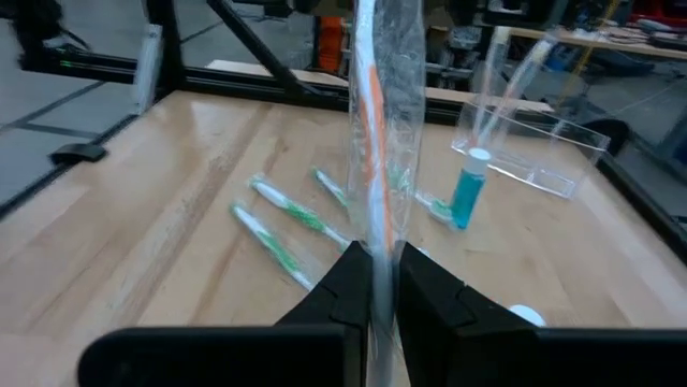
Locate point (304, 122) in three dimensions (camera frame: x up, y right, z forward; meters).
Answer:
(0.118, -0.068, 0.565)

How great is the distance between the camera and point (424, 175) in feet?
1.56

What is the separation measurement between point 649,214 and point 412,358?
0.52 meters

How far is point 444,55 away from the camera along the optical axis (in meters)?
2.09

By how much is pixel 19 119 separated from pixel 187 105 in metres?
2.23

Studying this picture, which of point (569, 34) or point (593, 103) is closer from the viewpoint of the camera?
point (569, 34)

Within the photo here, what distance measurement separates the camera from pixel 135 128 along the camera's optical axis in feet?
1.63

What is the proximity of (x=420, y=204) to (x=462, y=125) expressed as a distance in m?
0.18

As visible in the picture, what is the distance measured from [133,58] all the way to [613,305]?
82.6 cm

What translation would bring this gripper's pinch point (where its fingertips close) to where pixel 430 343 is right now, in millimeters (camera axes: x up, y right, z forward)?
(-10, 6, -42)

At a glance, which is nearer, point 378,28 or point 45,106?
point 378,28

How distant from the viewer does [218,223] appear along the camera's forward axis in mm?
362

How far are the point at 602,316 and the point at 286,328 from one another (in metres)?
0.39

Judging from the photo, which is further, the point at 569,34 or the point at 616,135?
the point at 569,34

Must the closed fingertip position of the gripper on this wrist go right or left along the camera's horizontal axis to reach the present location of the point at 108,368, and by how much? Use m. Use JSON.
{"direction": "left", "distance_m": 0.035}

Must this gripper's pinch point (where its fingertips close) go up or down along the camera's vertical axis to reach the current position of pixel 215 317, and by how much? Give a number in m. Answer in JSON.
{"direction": "down", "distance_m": 0.080}

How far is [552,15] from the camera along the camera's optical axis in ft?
0.62

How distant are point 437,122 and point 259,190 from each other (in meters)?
0.35

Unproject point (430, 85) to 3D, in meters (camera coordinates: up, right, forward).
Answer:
(0.694, 0.542, 2.197)

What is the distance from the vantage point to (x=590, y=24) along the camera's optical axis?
205.1 cm

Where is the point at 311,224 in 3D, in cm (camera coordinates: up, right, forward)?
(-3.1, -3.6, 37.2)

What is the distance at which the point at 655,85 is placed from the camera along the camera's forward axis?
340.6 centimetres

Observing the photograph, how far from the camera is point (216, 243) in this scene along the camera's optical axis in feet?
1.12

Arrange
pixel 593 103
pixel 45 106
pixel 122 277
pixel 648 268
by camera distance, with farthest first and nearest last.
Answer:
pixel 593 103
pixel 45 106
pixel 648 268
pixel 122 277

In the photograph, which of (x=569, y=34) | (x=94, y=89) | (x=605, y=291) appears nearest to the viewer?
(x=605, y=291)

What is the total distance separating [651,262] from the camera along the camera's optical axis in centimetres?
38.3

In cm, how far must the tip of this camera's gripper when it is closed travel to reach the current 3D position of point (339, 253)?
24.1
